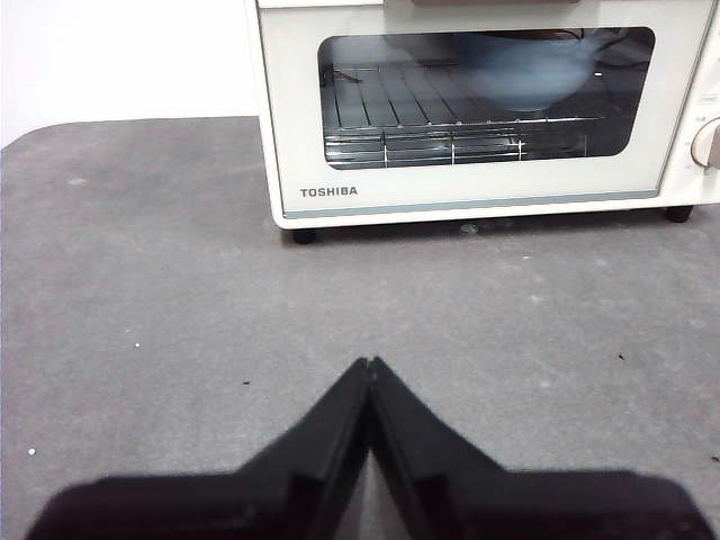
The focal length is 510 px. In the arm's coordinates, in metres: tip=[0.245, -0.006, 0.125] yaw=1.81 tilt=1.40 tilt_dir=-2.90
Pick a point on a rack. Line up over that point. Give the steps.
Rack: pixel (450, 135)
Spot straight below the gripper: below the image
Error right in the image ~ 0.055 m
Error up in the image ~ 0.258 m
Image right, in the arm's axes = (cos(yaw), sin(yaw)) = (cos(1.81), sin(1.81)) = (-0.237, 0.972)
Image up, in the arm's axes = (-sin(yaw), cos(yaw)) = (-0.972, -0.237)
Move = error right * image right + error up * image up = 0.055 * (-0.237, 0.972) + 0.258 * (-0.972, -0.237) = (-0.264, -0.008) m
Goal = tip + move = (0.245, -0.006) + (-0.264, -0.008) = (-0.019, -0.014) m
Length of the move = sqrt((-0.264)**2 + (-0.008)**2) = 0.264 m
Lined up already (within 0.02 m)? 0.264 >= 0.02, so no
